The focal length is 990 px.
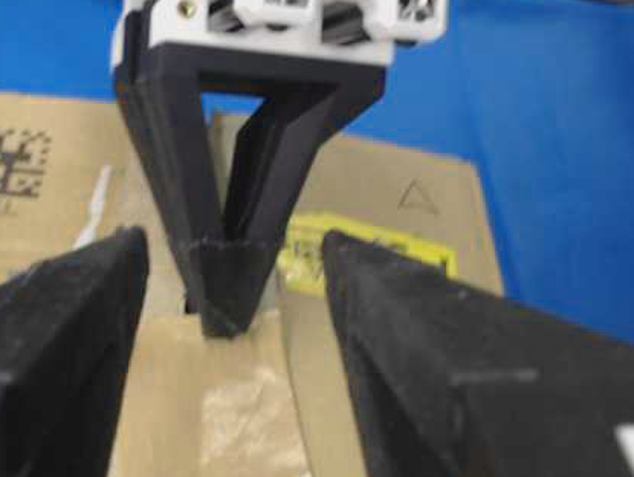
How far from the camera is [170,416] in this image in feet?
0.84

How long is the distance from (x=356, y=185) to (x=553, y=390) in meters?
0.26

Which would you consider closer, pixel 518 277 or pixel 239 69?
pixel 239 69

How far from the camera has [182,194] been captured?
22.5 cm

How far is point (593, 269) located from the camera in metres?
0.50

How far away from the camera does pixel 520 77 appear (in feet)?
1.95

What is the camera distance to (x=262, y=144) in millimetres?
241

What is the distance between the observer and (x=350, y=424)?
0.27m

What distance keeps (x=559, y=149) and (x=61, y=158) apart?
0.33m

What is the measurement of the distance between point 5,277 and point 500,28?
1.400 feet

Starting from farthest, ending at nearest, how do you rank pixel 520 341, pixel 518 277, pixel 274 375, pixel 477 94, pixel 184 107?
pixel 477 94 → pixel 518 277 → pixel 274 375 → pixel 184 107 → pixel 520 341

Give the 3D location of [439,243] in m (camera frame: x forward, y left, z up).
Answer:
(0.333, -0.040, -0.002)

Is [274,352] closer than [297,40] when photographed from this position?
No

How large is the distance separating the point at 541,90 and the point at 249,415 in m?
0.39

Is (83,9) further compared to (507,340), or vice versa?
(83,9)

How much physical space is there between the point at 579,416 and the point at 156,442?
0.614 ft

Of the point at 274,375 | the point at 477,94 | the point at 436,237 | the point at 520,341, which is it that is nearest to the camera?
the point at 520,341

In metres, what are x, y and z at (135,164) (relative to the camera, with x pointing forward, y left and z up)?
(0.319, 0.059, 0.024)

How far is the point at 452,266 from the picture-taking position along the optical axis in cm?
32.7

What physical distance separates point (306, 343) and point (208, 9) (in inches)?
4.43

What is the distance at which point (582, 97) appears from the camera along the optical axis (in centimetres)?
59.5

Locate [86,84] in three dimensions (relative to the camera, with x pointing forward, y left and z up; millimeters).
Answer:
(505, 119, 79)

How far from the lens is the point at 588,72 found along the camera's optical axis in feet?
2.02
